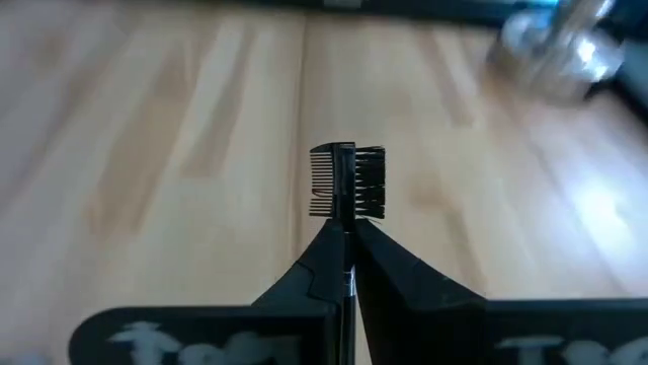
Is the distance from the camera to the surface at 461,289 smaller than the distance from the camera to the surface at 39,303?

Yes.

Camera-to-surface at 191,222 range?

21.6cm.

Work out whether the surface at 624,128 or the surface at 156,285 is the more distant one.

The surface at 624,128.

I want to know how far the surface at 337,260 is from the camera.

7.6cm.

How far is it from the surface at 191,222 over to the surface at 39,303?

8.7cm.

